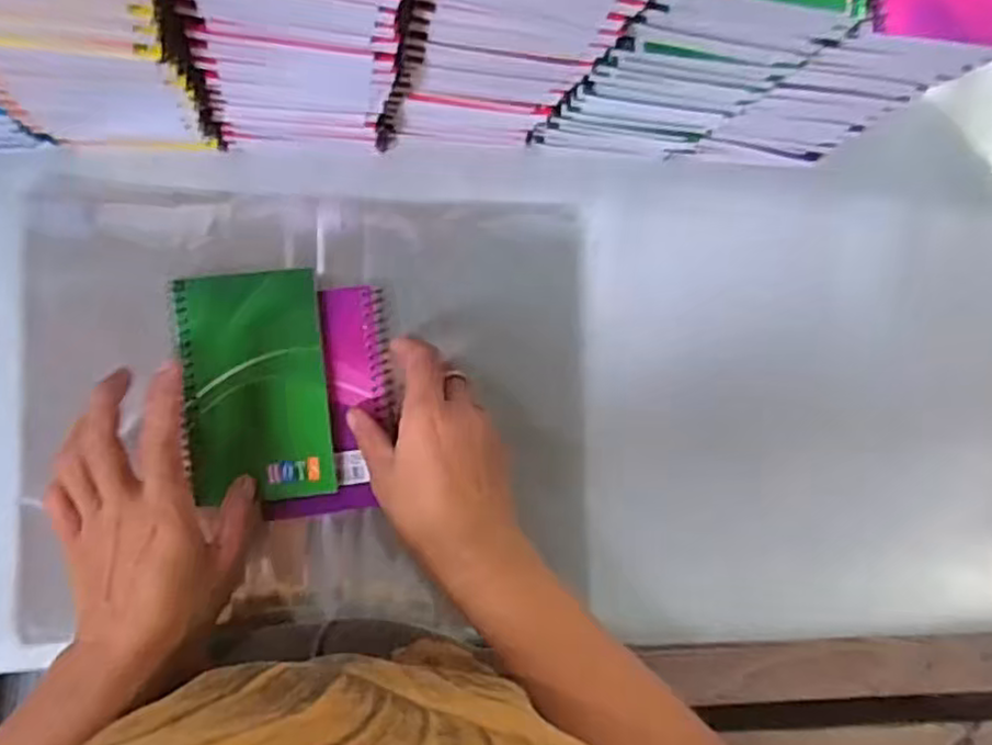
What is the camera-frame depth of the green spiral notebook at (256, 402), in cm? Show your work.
Edges: (248, 272), (272, 507)
Real size across the line of sight ~ 13.5 cm
Size in pixels = sqrt((272 - 248)**2 + (507 - 272)**2) = 236 px
Focal length ~ 760 px
Depth = focal length * real size / size in pixels = 760 * 13.5 / 236 = 43.5 cm
